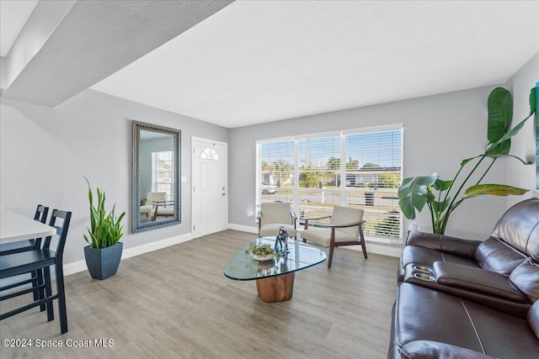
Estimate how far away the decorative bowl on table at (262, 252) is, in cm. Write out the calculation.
Endpoints: (245, 250), (276, 255)
Physical size ~ 33.2 cm
Size in pixels = sqrt((276 - 245)**2 + (255 - 250)**2) = 31 px
Focal length ~ 220 px
Depth = focal length * physical size / size in pixels = 220 * 33.2 / 31 = 235.6 cm
